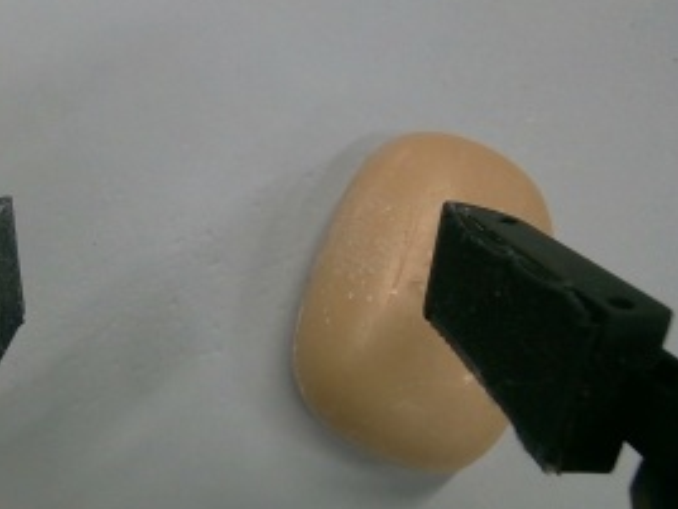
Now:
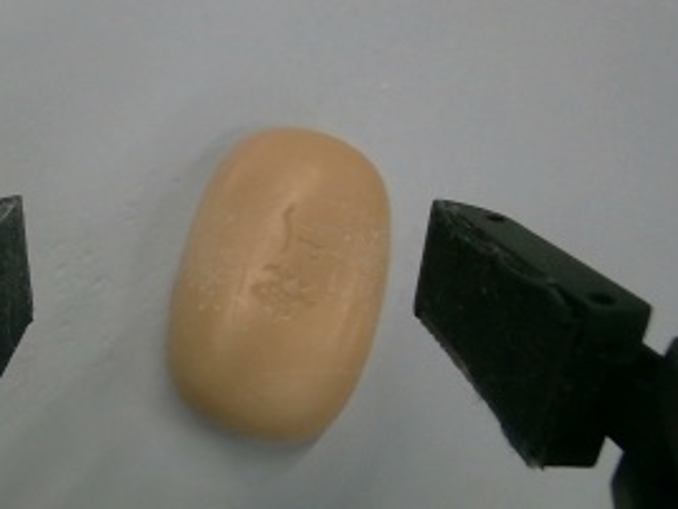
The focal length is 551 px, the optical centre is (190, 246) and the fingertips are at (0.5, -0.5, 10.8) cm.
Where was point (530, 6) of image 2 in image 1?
out of view
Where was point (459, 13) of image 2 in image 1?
[608, 63]
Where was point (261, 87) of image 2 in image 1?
[401, 98]
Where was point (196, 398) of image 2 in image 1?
[325, 404]
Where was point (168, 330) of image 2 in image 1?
[297, 322]
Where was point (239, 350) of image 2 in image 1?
[389, 350]
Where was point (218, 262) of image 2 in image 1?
[372, 250]
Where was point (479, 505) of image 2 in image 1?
out of view
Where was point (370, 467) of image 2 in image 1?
out of view
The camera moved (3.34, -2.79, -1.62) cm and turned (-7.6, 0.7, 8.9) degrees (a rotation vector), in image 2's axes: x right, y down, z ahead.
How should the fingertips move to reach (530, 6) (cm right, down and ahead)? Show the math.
In image 1: out of view, so can't triangulate
Depth by eye ≈ 20.6 cm
Right of the camera ≈ 12.9 cm
Down from the camera ≈ -9.1 cm
Offset = (right, down, depth) - fingertips = (12.9, -9.1, 20.6) - (0.5, -0.5, 10.8) = (12.4, -8.6, 9.8) cm
Between the fingers? no
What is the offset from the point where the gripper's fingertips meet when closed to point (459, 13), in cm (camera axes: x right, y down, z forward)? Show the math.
In image 1: (608, 63)
Lens distortion: small
Without the rotation = (608, 63) rotated by (7.6, -0.7, -8.9) degrees = (583, -87)
Shift in x = 583 - 459 = 124 px
Pixels from centre = 583 - 190 = 393 px
Depth = (focal length · move right - pixels from centre · move ahead) / shift = (551 · 3.34 - 393 · (-1.62)) / 124 = (1840.34 - (-636.66)) / 124 = 2477 / 124 = 20.0 cm
Right of the camera = (x - centre x) · depth / focal length = (459 - 190) · 20.0 / 551 = 9.8 cm
Down from the camera = (y - centre y) · depth / focal length = (13 - 246) · 20.0 / 551 = -8.5 cm
Offset = (right, down, depth) - fingertips = (9.8, -8.5, 20.0) - (0.5, -0.5, 10.8) = (9.3, -8.0, 9.2) cm
Between the fingers? no
